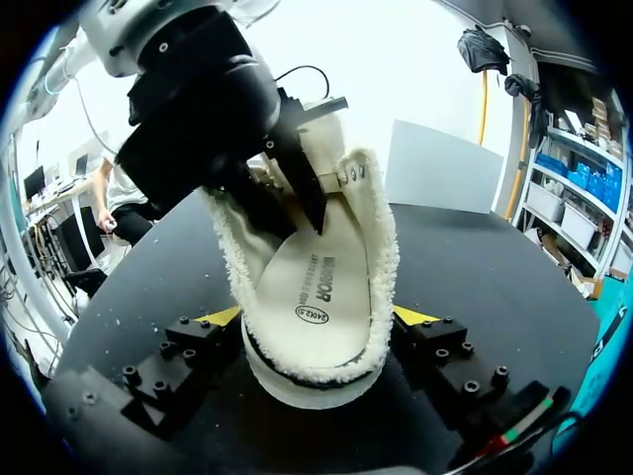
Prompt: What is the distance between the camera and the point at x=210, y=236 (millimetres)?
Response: Estimated at 212 millimetres.

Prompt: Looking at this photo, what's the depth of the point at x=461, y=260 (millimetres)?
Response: The depth is 196 millimetres.

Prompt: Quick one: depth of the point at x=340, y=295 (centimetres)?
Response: Its depth is about 11.2 centimetres.

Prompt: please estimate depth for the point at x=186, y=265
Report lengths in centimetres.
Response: The camera is 16.4 centimetres from the point at x=186, y=265.

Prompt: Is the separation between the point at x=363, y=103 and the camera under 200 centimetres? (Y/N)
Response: Y

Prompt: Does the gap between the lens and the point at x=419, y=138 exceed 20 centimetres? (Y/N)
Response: Y

